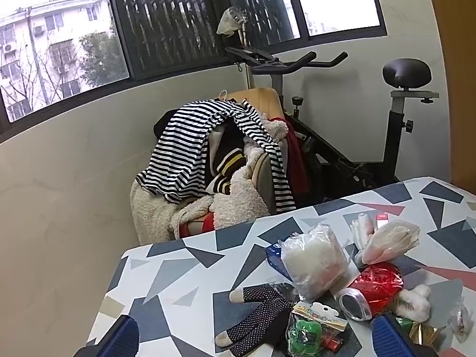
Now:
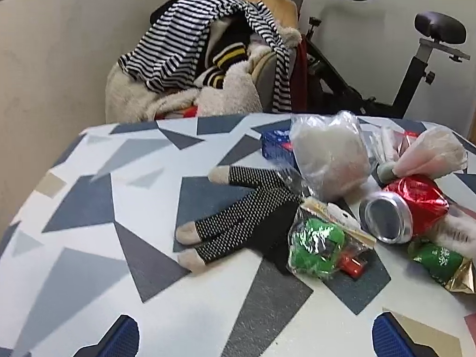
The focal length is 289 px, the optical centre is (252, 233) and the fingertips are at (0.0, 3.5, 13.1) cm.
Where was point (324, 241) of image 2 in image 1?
[307, 334]
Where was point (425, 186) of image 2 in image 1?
[385, 271]
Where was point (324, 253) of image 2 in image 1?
[308, 342]
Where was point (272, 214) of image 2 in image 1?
[275, 318]
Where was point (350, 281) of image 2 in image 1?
[332, 354]
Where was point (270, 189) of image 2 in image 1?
[272, 300]
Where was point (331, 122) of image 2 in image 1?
[308, 239]
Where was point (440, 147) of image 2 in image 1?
[387, 243]
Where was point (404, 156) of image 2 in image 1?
[366, 250]
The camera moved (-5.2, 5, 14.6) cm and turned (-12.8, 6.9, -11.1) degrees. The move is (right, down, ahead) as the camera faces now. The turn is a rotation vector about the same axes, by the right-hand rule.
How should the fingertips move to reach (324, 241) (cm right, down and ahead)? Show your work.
Same point in image 1: (307, 334)
Lens distortion: small
Corrected for the turn = (307, 334) rotated by (12.8, -6.9, 11.1) degrees = (257, 270)
Disparity in x = 257 - 324 = -67 px
Pixels from centre = 257 - 252 = 5 px
Depth = (focal length * move right - pixels from centre * move ahead) / disparity = (289 * (-5.2) - 5 * 14.6) / (-67) = (-1502.8 - 73) / (-67) = -1575.8 / (-67) = 23.5 cm
Right of the camera = (x - centre x) * depth / focal length = (324 - 252) * 23.5 / 289 = 5.9 cm
Down from the camera = (y - centre y) * depth / focal length = (241 - 233) * 23.5 / 289 = 0.7 cm
From the fingertips = (right, down, depth) - fingertips = (5.9, 0.7, 23.5) - (0.0, 3.5, 13.1) = (5.9, -2.8, 10.4) cm
Between the fingers? no
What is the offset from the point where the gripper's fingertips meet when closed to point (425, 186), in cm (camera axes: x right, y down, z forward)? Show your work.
Same point in image 1: (385, 271)
Lens distortion: too large to triangulate
Depth by eye ~ 28.3 cm
Right of the camera ~ 19.7 cm
Down from the camera ~ -5.3 cm
From the fingertips = (right, down, depth) - fingertips = (19.7, -5.3, 28.3) - (0.0, 3.5, 13.1) = (19.7, -8.8, 15.2) cm
Between the fingers? no
